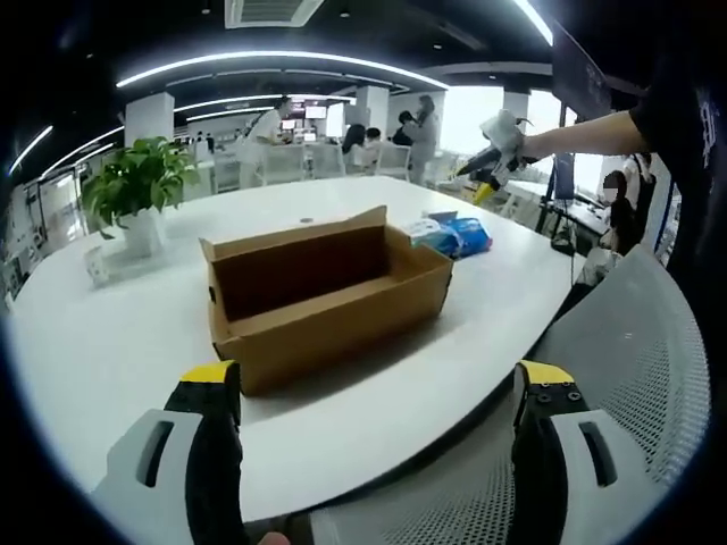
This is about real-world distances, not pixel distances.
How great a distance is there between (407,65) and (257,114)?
4129mm

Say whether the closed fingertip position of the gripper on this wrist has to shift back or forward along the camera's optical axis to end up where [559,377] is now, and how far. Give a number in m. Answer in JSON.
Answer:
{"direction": "back", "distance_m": 0.048}

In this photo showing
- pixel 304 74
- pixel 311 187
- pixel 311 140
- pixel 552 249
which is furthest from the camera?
pixel 304 74

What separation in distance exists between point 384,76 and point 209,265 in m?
6.477

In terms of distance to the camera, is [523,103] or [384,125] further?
[384,125]

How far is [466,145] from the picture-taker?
477.7cm

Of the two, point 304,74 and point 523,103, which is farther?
point 304,74

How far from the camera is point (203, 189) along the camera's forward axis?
2460mm

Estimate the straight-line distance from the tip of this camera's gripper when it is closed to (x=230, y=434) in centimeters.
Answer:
8.3

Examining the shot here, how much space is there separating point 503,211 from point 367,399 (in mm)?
2417

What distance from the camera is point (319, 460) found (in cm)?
16.0

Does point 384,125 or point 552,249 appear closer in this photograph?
point 552,249

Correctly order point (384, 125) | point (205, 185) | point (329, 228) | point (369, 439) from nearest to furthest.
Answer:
point (369, 439), point (329, 228), point (205, 185), point (384, 125)

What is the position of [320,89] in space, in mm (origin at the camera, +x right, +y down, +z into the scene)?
(-1479, -4909, 5344)

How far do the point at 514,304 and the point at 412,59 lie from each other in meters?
5.593

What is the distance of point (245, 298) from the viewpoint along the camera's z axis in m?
0.309

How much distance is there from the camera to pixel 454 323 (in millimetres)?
335

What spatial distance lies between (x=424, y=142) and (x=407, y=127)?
31.3 cm

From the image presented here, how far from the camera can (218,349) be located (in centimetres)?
16.3

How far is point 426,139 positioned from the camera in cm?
279.1

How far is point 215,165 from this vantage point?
2.500 m

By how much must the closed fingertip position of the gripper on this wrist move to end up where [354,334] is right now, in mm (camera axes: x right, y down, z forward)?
(-18, 26, 130)

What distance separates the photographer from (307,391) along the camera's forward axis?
226 millimetres

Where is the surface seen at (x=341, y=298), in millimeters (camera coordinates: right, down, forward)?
(-50, 53, 370)

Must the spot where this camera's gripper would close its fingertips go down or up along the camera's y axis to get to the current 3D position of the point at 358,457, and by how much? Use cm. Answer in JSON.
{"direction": "down", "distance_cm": 12.6}

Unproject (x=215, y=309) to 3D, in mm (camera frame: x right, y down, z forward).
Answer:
(-160, 46, 203)

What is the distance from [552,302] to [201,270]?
28.07 inches
